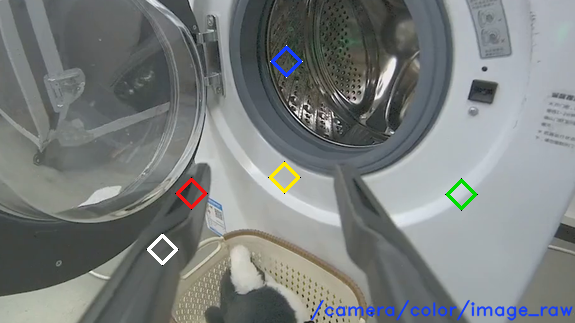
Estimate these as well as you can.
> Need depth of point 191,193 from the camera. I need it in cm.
Maybe 9.2 centimeters.
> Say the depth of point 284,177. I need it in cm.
I'd say 55.5 centimeters.
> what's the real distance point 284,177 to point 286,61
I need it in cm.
Straight line: 24.3 centimeters.
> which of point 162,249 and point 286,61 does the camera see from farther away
Point 286,61, it's more distant.
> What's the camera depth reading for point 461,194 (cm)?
35.7 centimeters.
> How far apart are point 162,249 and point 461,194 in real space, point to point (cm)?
I'd say 36.0 centimeters.
